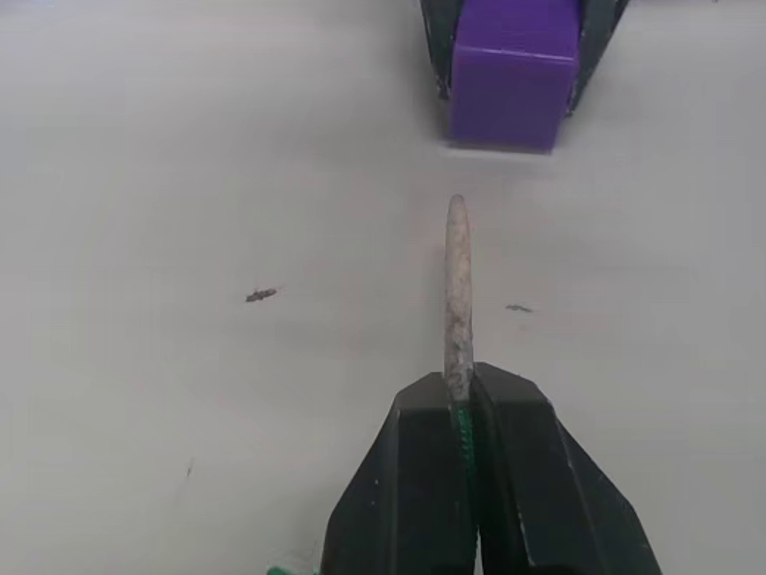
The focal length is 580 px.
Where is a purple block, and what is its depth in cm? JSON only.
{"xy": [516, 34], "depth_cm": 13.6}
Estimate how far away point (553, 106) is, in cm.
14.2
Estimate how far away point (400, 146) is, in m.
0.156
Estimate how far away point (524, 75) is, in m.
0.137
